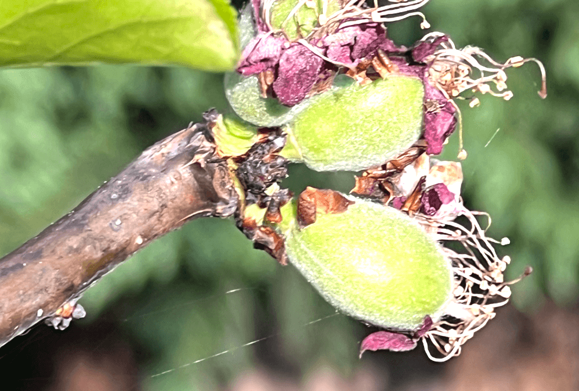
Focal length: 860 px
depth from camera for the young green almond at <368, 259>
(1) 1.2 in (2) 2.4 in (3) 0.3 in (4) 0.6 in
2

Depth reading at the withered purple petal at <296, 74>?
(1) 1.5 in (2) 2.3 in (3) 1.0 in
2

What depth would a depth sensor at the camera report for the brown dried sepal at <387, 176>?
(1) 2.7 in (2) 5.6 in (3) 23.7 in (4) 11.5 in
1

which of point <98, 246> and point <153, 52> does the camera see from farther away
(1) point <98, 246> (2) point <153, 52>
1

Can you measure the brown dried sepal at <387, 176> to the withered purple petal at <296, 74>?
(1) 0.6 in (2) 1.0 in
1

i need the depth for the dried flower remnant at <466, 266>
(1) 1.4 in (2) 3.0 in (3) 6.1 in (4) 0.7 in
2

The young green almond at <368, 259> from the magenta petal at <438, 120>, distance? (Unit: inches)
0.4 in

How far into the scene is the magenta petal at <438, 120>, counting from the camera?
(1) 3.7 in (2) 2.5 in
2

